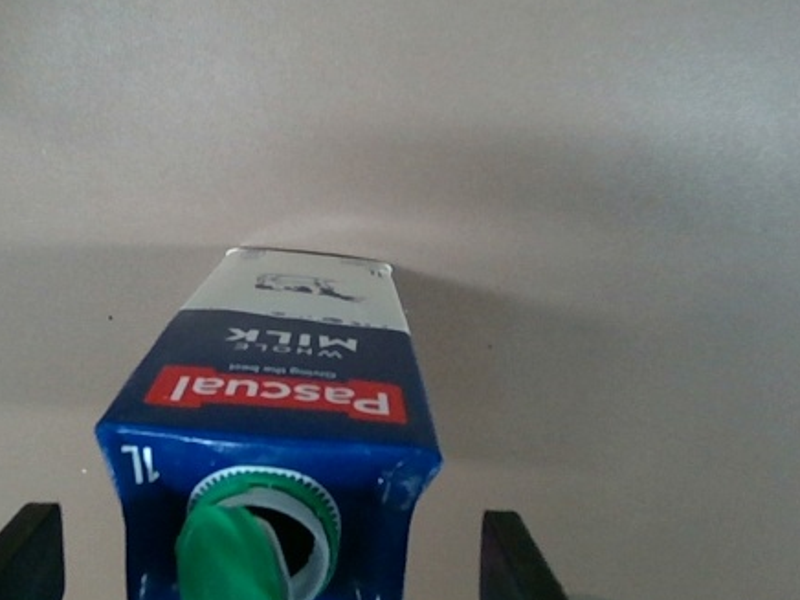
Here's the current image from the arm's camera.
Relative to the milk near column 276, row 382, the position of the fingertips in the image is lower.
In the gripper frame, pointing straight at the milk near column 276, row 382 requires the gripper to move up.
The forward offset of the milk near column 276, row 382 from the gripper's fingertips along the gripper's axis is 0.4 inches.
